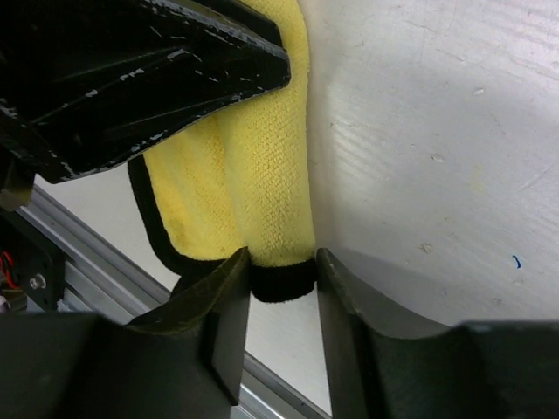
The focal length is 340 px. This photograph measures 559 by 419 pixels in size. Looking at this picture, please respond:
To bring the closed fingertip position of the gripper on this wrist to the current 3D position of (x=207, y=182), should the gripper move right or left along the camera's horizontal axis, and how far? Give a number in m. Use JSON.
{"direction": "left", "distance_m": 0.035}

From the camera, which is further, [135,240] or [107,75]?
[135,240]

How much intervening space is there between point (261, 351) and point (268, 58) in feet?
0.519

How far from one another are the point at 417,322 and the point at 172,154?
0.437ft

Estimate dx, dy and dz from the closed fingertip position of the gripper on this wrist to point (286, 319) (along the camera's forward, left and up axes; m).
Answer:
(0.034, -0.002, -0.038)

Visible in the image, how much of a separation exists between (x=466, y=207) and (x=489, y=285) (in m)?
0.031

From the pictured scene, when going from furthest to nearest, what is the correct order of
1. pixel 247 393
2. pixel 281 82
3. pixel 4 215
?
pixel 4 215
pixel 247 393
pixel 281 82

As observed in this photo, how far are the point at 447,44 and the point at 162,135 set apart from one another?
10.0 centimetres

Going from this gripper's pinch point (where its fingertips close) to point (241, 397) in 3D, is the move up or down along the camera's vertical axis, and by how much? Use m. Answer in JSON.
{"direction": "down", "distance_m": 0.099}

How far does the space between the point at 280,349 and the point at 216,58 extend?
15.2 cm

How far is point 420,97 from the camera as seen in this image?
122 mm

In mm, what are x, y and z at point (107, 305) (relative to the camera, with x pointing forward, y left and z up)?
(268, 140, -71)

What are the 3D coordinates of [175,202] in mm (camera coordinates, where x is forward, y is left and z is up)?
(174, 57, 7)

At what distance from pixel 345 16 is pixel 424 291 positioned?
11.3 centimetres

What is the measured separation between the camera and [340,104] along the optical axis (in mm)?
137

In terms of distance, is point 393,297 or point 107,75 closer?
point 107,75

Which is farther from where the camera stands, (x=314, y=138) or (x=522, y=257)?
(x=314, y=138)

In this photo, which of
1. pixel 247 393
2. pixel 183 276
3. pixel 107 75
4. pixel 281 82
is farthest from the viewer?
pixel 247 393

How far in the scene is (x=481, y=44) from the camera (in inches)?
4.29

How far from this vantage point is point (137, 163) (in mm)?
180

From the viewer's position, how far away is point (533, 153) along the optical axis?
11.0 cm

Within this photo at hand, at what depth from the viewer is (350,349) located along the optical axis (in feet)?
0.217

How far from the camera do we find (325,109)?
0.140 m

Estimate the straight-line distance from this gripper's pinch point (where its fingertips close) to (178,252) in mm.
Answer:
64

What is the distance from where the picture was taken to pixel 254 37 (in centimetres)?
10.7

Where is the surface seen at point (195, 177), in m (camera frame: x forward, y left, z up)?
(0.161, 0.043, 0.018)

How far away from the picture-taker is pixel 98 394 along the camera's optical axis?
3.5cm
